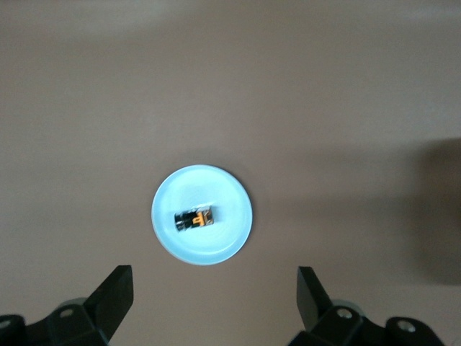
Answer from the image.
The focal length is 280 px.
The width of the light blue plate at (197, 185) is 18.5cm.
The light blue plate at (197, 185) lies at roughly 51.3cm from the camera.
